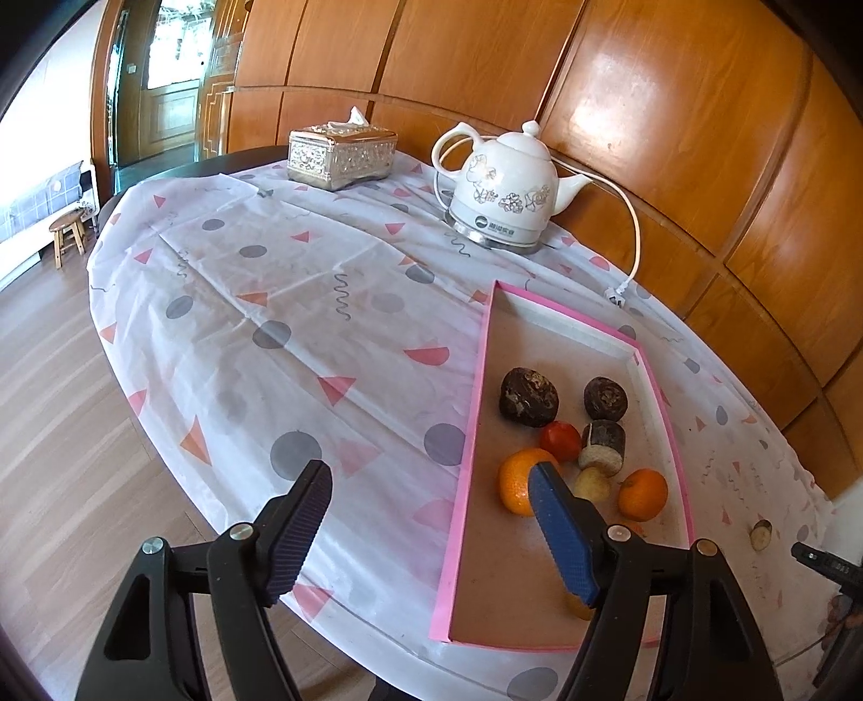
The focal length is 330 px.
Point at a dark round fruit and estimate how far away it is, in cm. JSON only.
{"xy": [528, 395], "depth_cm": 22.3}
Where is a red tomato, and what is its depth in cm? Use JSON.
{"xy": [561, 439], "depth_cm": 21.0}
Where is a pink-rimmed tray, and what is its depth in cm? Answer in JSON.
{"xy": [501, 595], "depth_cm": 15.1}
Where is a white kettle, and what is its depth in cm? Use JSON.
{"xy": [511, 188], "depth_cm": 37.9}
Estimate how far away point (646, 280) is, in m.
0.473
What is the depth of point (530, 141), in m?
0.363
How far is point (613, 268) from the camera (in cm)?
47.6
